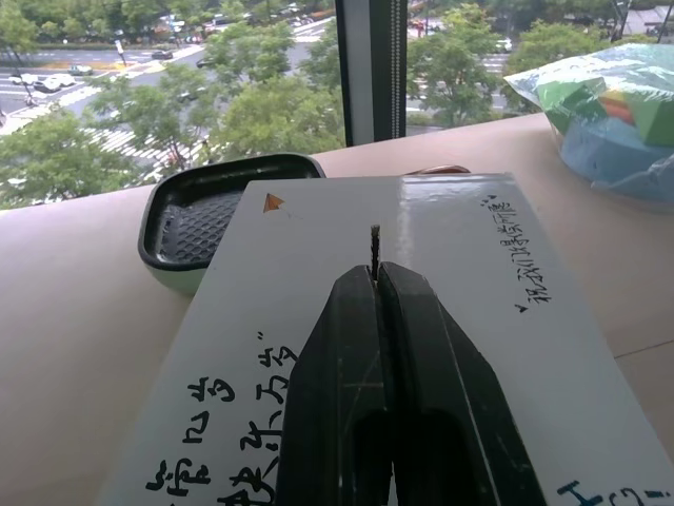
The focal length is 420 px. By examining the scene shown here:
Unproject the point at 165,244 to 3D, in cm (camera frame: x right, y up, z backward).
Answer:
(-15.3, 0.9, -36.9)

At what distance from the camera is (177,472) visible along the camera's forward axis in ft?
0.296

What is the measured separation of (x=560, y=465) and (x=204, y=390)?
0.276ft

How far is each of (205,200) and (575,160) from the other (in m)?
0.416

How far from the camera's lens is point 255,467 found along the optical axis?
0.291ft

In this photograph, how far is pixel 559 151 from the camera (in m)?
0.500

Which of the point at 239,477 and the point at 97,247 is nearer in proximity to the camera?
the point at 239,477

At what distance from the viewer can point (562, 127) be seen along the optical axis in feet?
1.639

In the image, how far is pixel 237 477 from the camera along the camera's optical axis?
0.288 feet

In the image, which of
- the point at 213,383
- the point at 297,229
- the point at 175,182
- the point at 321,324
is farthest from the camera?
the point at 175,182

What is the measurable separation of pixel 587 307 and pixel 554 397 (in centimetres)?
3.7

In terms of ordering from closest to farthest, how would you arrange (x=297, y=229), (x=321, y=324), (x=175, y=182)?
1. (x=321, y=324)
2. (x=297, y=229)
3. (x=175, y=182)

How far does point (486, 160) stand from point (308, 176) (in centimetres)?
22.0

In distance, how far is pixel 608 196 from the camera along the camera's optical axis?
0.419 metres

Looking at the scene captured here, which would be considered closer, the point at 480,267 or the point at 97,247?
the point at 480,267

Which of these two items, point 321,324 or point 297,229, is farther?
point 297,229

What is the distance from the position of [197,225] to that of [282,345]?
0.304 metres

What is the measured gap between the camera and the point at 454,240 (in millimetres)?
149

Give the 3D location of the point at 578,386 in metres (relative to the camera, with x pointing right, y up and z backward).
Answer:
(0.060, -0.033, -0.103)

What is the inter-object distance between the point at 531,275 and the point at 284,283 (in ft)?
0.262

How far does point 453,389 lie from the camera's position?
0.061m

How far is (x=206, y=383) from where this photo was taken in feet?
0.355

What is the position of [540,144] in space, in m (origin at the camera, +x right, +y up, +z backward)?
(0.255, 0.137, -0.519)
